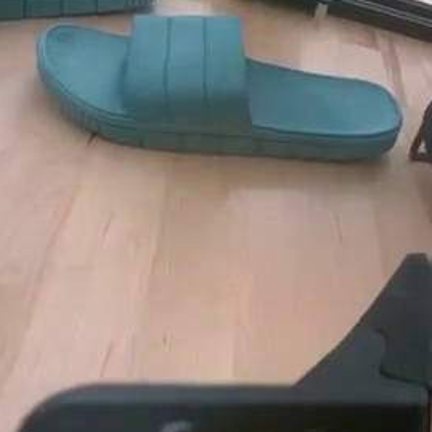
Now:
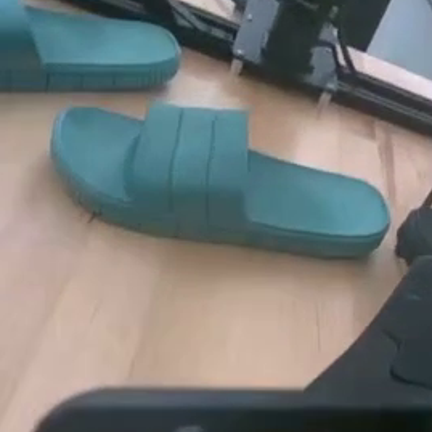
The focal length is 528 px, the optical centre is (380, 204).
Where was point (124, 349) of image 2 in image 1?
[141, 259]
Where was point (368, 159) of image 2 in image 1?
[373, 67]
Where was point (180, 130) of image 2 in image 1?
[170, 40]
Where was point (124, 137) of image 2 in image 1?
[113, 54]
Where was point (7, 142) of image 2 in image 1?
out of view
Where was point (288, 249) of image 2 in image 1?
[298, 156]
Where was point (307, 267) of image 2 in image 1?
[320, 173]
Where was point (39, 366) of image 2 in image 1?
[56, 280]
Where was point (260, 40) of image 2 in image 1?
out of view
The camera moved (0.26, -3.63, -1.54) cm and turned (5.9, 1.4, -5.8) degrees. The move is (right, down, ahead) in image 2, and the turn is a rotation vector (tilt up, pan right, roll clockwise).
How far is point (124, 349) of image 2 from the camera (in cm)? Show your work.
Match in image 1: (141, 259)
Lens distortion: small
Without the rotation = (141, 259) rotated by (-5.9, -1.4, 5.8) degrees = (115, 290)
Shift in y = 290 - 349 = -59 px
Pixels from centre = 290 - 204 = 86 px
Depth = (focal length × move down - pixels from centre × move ahead) / shift = (528 × (-3.63) - 86 × (-1.54)) / (-59) = (-1916.64 - (-132.44)) / (-59) = -1784.2 / (-59) = 30.2 cm
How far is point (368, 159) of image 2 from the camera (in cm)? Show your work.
Match in image 1: (373, 67)
Lens distortion: small
Without the rotation = (373, 67) rotated by (-5.9, -1.4, 5.8) degrees = (371, 123)
Shift in y = 123 - 159 = -36 px
Pixels from centre = 123 - 204 = -81 px
Depth = (focal length × move down - pixels from centre × move ahead) / shift = (528 × (-3.63) - (-81) × (-1.54)) / (-36) = (-1916.64 - 124.74) / (-36) = -2041.38 / (-36) = 56.7 cm
